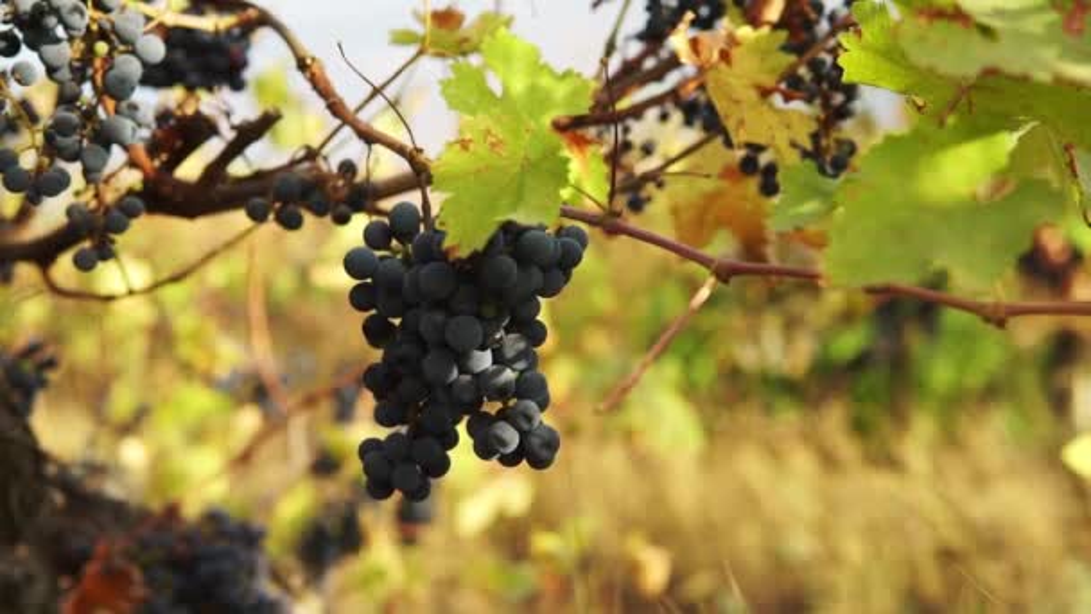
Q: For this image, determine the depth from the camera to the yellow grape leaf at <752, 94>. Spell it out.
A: seventy-nine centimetres
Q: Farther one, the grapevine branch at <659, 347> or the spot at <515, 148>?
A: the grapevine branch at <659, 347>
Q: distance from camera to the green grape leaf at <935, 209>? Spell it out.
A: fifty-seven centimetres
